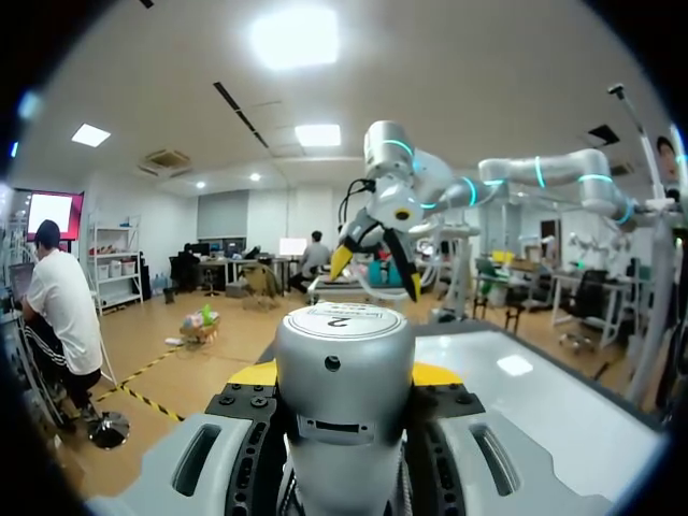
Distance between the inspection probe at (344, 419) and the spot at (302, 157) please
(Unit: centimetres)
410.9
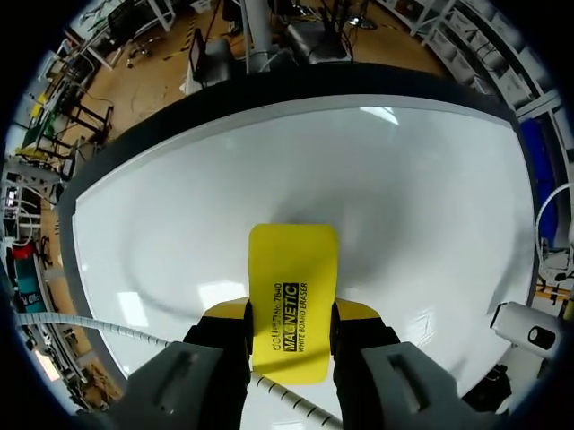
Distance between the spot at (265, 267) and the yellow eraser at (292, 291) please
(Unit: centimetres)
1.8
